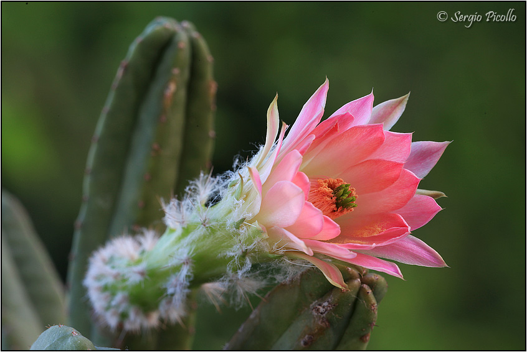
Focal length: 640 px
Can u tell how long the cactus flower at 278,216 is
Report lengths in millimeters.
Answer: Probably 94 millimeters.
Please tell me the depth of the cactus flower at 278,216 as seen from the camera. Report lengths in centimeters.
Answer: Its depth is about 14.6 centimeters.
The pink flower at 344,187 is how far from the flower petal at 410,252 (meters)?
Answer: They're about 0.022 meters apart.
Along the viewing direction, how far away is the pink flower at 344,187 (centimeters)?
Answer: Around 15.1 centimeters.
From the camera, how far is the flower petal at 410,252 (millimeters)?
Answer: Approximately 151 millimeters.
